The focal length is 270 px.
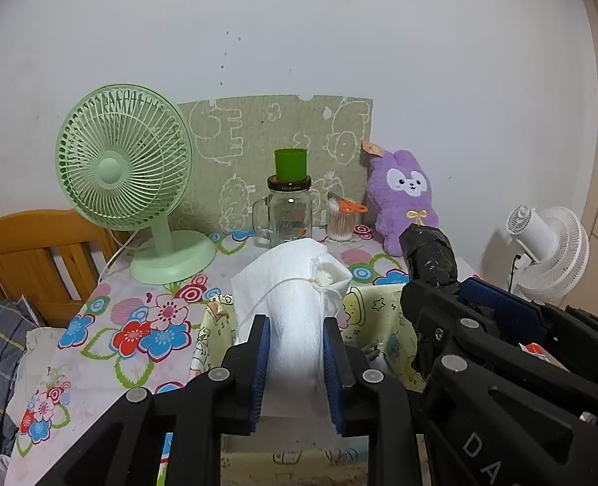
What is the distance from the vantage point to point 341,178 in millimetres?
563

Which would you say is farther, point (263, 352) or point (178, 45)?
point (178, 45)

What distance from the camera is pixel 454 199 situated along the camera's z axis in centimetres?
61.5

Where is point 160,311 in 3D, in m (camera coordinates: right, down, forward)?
(-0.203, 0.099, 0.352)

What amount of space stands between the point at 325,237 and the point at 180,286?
0.29 metres

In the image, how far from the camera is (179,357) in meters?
0.28

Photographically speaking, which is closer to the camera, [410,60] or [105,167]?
[105,167]

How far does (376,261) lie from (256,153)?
0.31m

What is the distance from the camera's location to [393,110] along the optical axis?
0.50 metres

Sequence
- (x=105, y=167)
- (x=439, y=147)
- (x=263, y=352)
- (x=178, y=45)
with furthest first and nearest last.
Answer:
(x=439, y=147)
(x=178, y=45)
(x=105, y=167)
(x=263, y=352)

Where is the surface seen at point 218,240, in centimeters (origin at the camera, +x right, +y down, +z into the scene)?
(-16.5, -0.6, 54.3)

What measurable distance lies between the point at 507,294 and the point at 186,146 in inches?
14.00

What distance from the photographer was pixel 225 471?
104 millimetres

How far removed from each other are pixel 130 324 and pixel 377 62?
64.1cm

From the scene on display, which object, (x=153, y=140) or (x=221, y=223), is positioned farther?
(x=221, y=223)

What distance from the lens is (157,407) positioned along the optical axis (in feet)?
0.20

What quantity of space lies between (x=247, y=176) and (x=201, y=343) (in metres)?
0.41

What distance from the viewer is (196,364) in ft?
0.55

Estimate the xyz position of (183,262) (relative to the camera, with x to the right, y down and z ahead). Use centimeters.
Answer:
(-19.7, 3.2, 43.3)

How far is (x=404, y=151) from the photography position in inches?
20.88

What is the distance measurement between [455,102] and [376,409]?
671 mm

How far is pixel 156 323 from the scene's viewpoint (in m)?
0.33

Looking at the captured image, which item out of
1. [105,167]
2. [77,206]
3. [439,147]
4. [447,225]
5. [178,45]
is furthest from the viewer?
[447,225]
